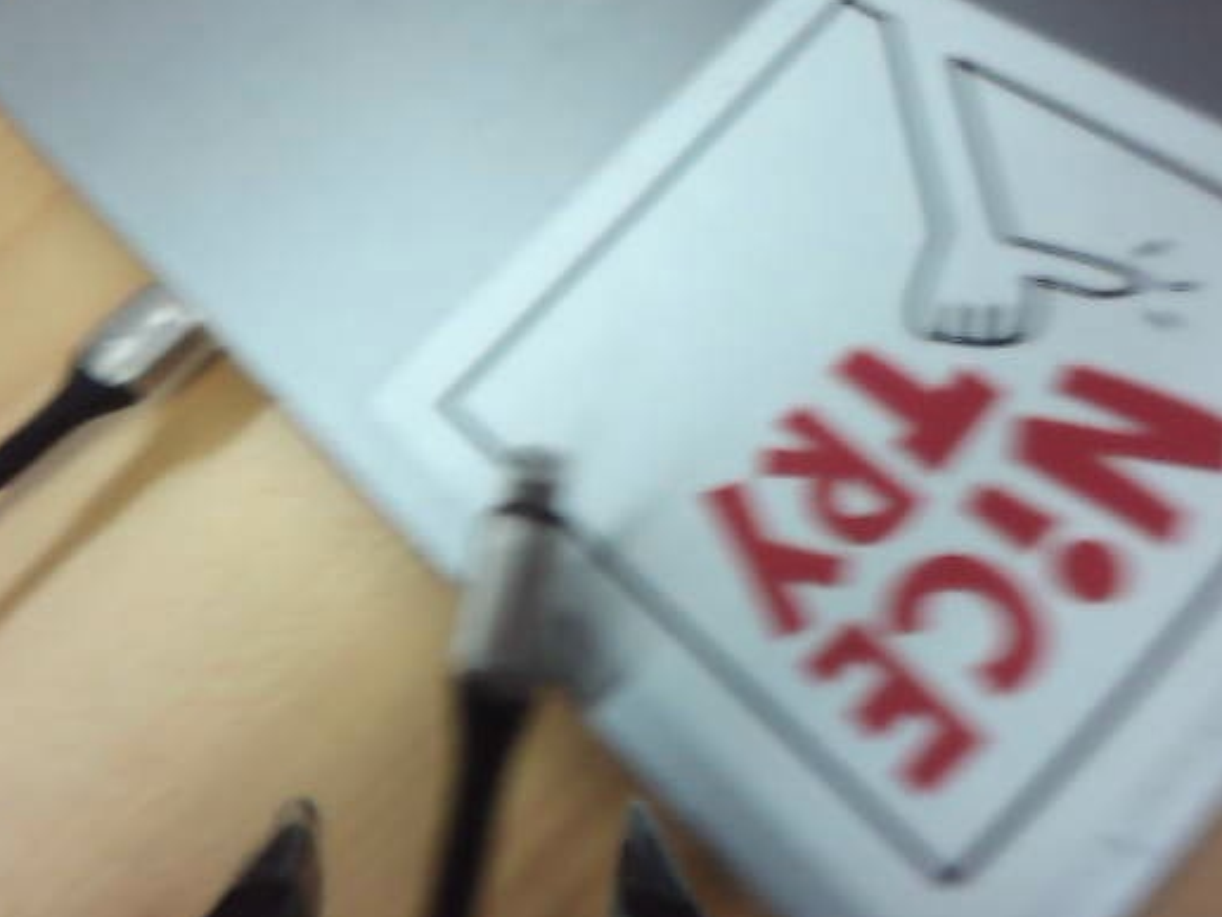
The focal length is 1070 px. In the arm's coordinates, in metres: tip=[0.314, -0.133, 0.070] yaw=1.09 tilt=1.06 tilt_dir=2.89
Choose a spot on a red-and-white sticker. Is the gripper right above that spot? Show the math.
Red-and-white sticker: at (901, 520)
Going straight down, the gripper lands at: (596, 900)
Gap right in the image: about 0.041 m
Gap up in the image: about 0.035 m
Image right, in the arm's axes = (cos(yaw), sin(yaw)) = (cos(1.09), sin(1.09)) = (0.462, 0.887)
Image up, in the arm's axes = (-sin(yaw), cos(yaw)) = (-0.887, 0.462)
Move = gap right * image right + gap up * image up = 0.041 * (0.462, 0.887) + 0.035 * (-0.887, 0.462) = (-0.012, 0.053) m
Goal = tip + move = (0.314, -0.133) + (-0.012, 0.053) = (0.302, -0.080) m
Length of the move = sqrt((-0.012)^2 + 0.053^2) = 0.054 m
Lined up (within 0.02 m)? 0.054 >= 0.02, so no
